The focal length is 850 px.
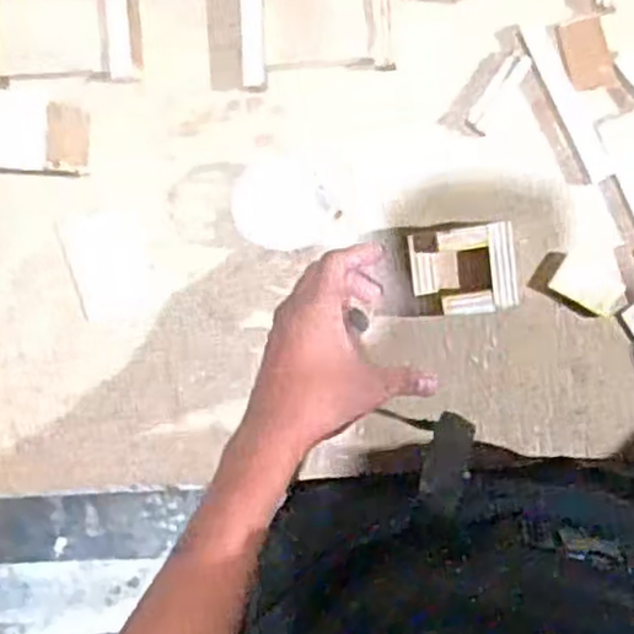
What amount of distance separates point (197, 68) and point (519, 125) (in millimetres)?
249

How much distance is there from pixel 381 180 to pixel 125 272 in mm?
214

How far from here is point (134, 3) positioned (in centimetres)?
65.7

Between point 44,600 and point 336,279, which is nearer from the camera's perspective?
point 336,279

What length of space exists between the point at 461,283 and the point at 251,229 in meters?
0.161

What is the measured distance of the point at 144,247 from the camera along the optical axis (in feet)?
2.233

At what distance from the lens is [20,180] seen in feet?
2.255

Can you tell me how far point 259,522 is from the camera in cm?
50.3

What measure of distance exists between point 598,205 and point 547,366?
130 mm

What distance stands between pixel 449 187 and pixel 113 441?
339mm

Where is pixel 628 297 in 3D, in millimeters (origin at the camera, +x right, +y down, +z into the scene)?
(240, -15, 636)

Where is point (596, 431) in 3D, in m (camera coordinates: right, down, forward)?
(0.221, 0.091, 0.650)

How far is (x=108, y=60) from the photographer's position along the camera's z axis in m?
0.651

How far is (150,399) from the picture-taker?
0.696 m

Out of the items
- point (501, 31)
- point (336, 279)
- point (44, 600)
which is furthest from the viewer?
point (44, 600)

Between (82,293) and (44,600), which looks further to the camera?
(44,600)

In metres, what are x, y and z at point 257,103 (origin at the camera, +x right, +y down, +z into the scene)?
(-0.044, -0.162, 0.663)

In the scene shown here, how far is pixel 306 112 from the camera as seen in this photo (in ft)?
2.155

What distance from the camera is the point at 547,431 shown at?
25.86 inches

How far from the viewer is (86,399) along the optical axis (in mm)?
702

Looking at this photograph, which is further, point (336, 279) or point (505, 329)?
point (505, 329)

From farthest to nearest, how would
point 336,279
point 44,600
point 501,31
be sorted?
point 44,600 > point 501,31 > point 336,279

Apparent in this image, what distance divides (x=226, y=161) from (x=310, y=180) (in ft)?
0.254
